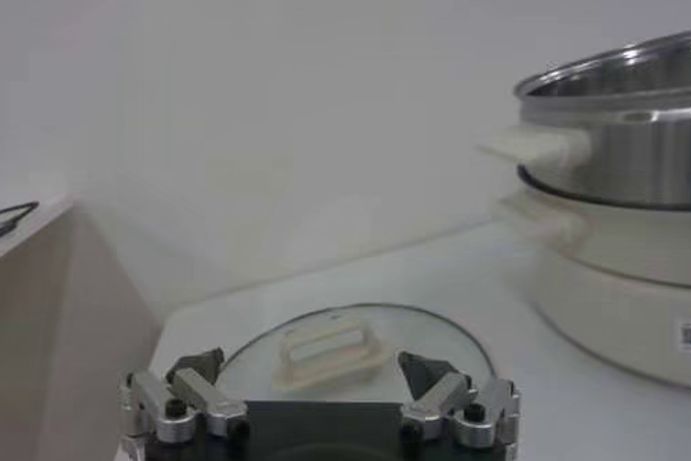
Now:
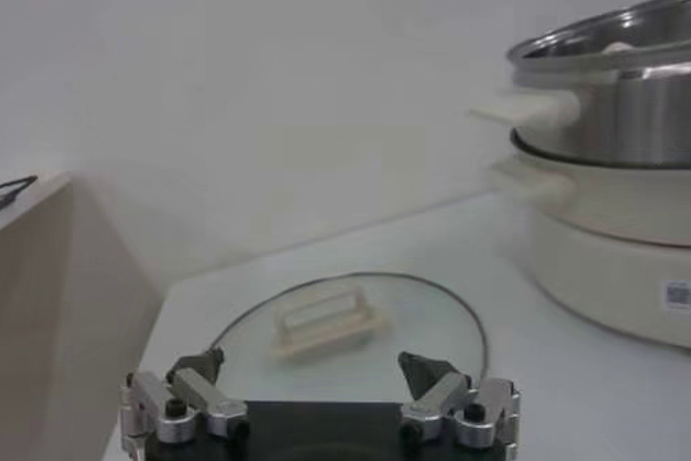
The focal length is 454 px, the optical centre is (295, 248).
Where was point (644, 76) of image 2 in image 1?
[653, 119]
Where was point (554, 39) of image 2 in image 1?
[558, 75]
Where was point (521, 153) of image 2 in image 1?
[529, 189]
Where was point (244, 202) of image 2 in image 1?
[246, 230]
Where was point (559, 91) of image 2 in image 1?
[569, 130]
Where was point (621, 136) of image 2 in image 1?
[634, 177]
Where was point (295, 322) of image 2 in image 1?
[300, 357]
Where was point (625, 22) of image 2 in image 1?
[629, 60]
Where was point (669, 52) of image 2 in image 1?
[677, 97]
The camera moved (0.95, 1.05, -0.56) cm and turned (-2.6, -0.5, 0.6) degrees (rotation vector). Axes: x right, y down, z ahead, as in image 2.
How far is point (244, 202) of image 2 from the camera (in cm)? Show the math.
Same point in image 1: (246, 230)
Lens distortion: small
With the camera's turn undone = (246, 230) rotated by (2.6, 0.5, -0.6) degrees = (250, 210)
Parallax in y = 210 - 202 = 8 px, too small to triangulate
Estimated depth ~ 65.6 cm
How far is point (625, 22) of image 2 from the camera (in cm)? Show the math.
Same point in image 1: (629, 60)
Lens distortion: small
With the camera's turn undone = (629, 60) rotated by (2.6, 0.5, -0.6) degrees = (640, 30)
Parallax in x = 640 - 625 = 15 px
Pixels from centre = 640 - 295 = 345 px
Depth = (focal length * move right - pixels from centre * move ahead) / parallax = (454 * 0.95 - 345 * (-0.56)) / 15 = (431.3 - (-193.2)) / 15 = 624.5 / 15 = 41.6 cm
